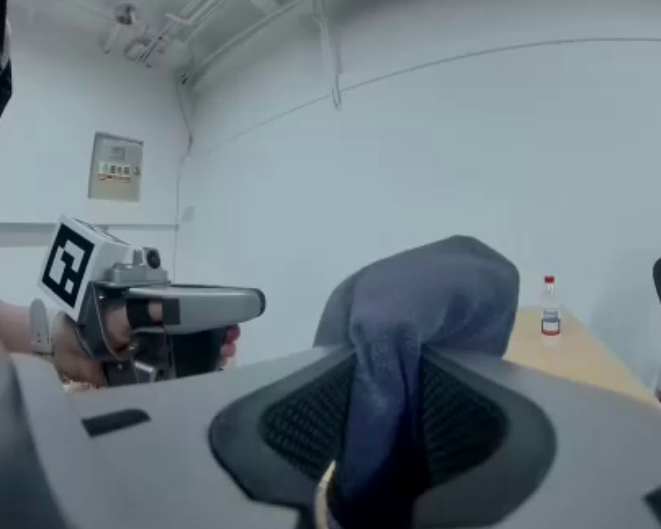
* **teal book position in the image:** Not in the image.
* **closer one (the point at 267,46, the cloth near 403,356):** The cloth near 403,356.
